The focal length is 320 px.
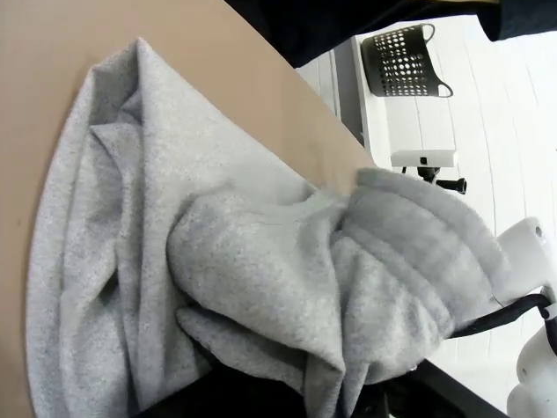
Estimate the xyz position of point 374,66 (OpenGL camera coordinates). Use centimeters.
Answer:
(27.2, 40.6, -81.6)

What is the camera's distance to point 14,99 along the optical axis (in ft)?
0.261

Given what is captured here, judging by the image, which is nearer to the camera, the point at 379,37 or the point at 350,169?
the point at 350,169

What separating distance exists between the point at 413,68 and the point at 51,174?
899mm

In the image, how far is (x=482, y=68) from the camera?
1.422 m

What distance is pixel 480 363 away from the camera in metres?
1.396

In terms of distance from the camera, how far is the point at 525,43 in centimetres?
129.0

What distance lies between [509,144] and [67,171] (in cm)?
187.9

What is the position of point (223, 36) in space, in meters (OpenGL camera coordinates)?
(-0.039, 0.123, -0.202)

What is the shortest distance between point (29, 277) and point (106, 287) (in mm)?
31

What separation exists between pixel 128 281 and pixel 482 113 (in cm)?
185.6

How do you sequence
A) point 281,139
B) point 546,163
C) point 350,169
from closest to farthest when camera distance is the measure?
point 281,139
point 350,169
point 546,163

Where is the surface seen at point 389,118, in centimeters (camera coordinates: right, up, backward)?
(61.0, 50.0, -163.4)

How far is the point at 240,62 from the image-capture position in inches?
8.69

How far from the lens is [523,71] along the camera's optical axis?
1319 millimetres

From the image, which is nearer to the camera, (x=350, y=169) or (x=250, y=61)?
(x=250, y=61)

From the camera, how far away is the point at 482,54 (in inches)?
55.73

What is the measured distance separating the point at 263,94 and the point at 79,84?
0.547 feet

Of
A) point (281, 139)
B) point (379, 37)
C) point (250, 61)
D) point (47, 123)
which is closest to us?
point (47, 123)

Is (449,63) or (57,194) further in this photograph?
(449,63)

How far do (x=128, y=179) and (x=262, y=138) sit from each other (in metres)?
0.144

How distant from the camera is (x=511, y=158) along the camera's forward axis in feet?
4.529

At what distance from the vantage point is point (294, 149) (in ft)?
0.981
